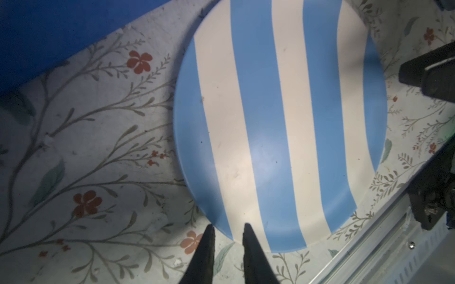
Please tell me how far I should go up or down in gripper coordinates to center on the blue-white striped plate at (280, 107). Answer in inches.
up: 2.1 inches
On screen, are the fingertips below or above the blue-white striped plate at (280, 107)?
below
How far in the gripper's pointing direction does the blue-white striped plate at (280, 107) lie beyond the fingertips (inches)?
2.4 inches
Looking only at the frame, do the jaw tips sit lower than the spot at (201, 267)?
no
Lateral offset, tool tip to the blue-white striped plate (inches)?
right: 1.7 inches
